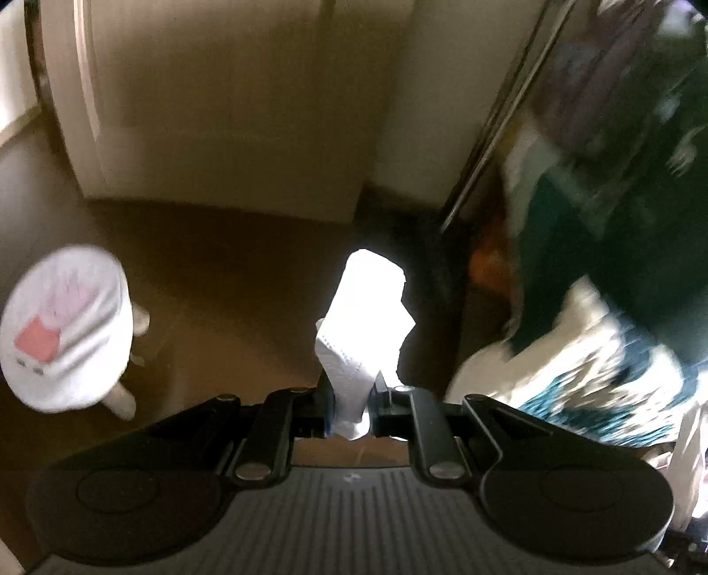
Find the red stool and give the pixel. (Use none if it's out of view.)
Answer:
none
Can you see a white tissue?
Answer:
yes
